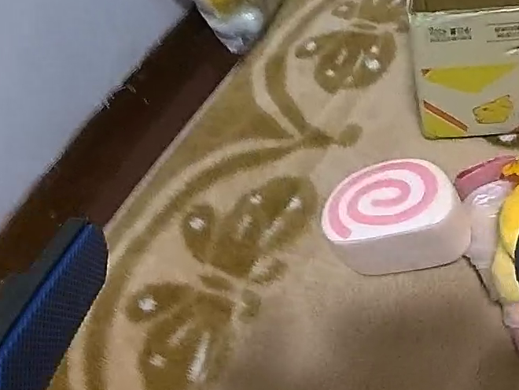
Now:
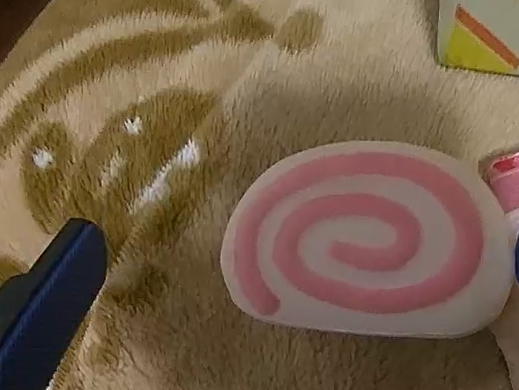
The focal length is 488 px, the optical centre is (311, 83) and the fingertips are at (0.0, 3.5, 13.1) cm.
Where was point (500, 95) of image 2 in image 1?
[463, 148]
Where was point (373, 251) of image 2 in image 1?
[391, 198]
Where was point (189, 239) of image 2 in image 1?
[298, 244]
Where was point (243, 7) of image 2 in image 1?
[314, 129]
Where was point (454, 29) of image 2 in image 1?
[426, 114]
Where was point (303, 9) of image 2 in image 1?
[350, 124]
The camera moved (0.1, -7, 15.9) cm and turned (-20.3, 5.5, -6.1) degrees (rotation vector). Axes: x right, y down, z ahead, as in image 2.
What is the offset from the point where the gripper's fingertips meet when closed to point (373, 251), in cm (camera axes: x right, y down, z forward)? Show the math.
Match in image 1: (391, 198)
Lens distortion: small
With the camera's turn undone = (391, 198) rotated by (20.3, -5.5, 6.1) degrees = (339, 28)
Parallax in y = 28 - 251 = -223 px
Pixels from centre = 28 - 83 = -55 px
Depth = (focal length * move down - pixels from centre * move ahead) / parallax = (488 * (-7) - (-55) * 15.9) / (-223) = (-3416 - (-874.5)) / (-223) = -2541.5 / (-223) = 11.4 cm
Right of the camera: about 1.5 cm
Down from the camera: about 4.1 cm
From the fingertips = (right, down, depth) - fingertips = (1.5, 4.1, 11.4) - (0.0, 3.5, 13.1) = (1.5, 0.6, -1.7) cm
Between the fingers? yes
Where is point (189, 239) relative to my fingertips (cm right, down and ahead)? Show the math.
Match in image 1: (298, 244)
Lens distortion: large, but it mostly cancels out here
With the camera's turn undone = (298, 244) rotated by (20.3, -5.5, 6.1) degrees = (245, 62)
Parallax in y = 62 - 239 = -177 px
Pixels from centre = 62 - 83 = -21 px
Depth = (focal length * move down - pixels from centre * move ahead) / parallax = (488 * (-7) - (-21) * 15.9) / (-177) = (-3416 - (-333.9)) / (-177) = -3082.1 / (-177) = 17.4 cm
Right of the camera: about -4.7 cm
Down from the camera: about 5.9 cm
From the fingertips = (right, down, depth) - fingertips = (-4.7, 5.9, 17.4) - (0.0, 3.5, 13.1) = (-4.7, 2.4, 4.3) cm
Between the fingers? no
